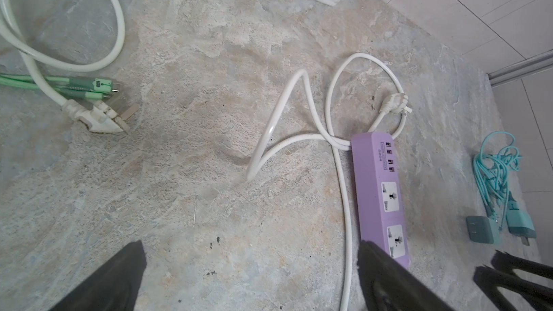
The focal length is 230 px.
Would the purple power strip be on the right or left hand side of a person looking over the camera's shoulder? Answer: right
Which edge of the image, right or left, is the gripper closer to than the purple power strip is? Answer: left
